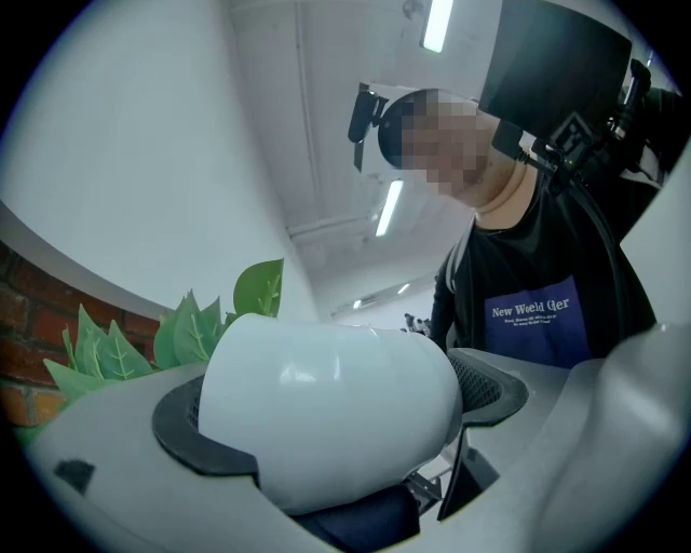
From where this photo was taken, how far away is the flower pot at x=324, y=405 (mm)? approximately 50 mm
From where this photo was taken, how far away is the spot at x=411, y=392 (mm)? approximately 60 mm
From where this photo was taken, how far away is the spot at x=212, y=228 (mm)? approximately 406 mm
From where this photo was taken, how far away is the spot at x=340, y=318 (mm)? approximately 3916 mm
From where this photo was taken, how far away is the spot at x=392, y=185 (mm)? approximately 2011 mm
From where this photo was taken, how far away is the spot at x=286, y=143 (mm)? approximately 1347 mm
